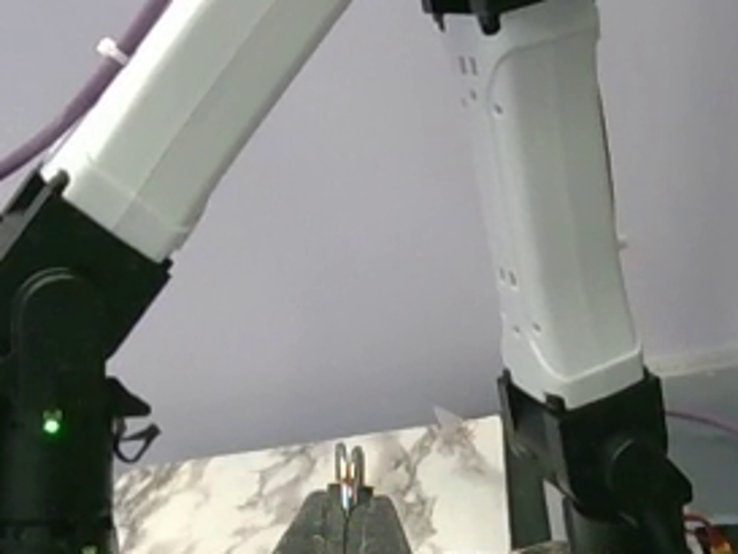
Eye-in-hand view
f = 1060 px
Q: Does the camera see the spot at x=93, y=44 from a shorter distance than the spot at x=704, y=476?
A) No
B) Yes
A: A) No
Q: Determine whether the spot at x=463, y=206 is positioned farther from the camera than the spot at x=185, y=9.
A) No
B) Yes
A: B) Yes
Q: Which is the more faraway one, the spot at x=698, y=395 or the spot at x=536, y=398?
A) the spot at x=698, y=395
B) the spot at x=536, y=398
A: A) the spot at x=698, y=395
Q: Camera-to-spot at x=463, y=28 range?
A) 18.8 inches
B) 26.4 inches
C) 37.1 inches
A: A) 18.8 inches
